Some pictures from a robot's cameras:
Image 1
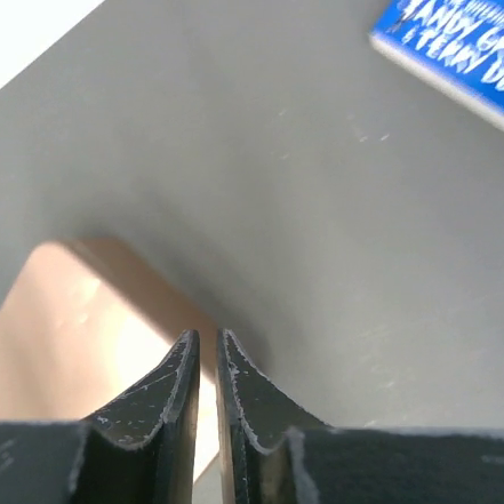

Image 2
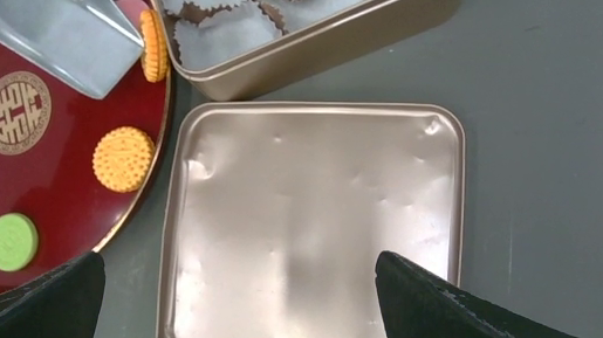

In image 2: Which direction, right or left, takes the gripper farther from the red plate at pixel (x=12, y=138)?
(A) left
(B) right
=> (B) right
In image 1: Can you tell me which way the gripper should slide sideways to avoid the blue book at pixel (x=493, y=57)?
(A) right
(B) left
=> (B) left
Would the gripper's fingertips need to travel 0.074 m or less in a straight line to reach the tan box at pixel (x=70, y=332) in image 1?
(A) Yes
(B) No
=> (B) No
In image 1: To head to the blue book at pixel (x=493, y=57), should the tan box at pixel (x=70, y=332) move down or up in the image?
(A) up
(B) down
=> (A) up
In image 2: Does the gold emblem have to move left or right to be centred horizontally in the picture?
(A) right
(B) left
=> (A) right
